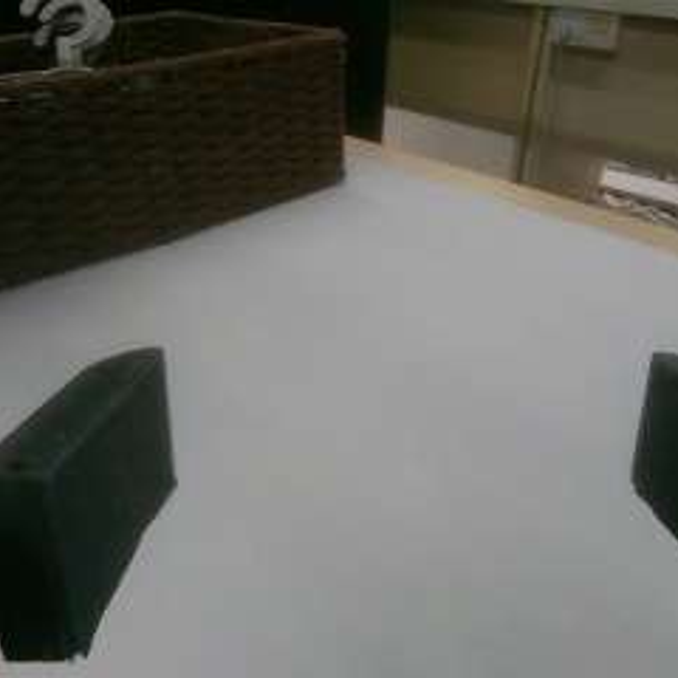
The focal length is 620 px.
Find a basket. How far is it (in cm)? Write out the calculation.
Position in the image: (74, 165)
Endpoints: (42, 76), (104, 258)
Apparent size = √((104 - 42)² + (258 - 76)²) = 192 px
Real size ≈ 11.5 cm
Depth = focal length × real size / apparent size = 620 × 11.5 / 192 = 37.1 cm
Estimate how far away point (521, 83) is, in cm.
172.8
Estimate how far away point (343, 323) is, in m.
0.36
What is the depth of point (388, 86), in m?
2.04
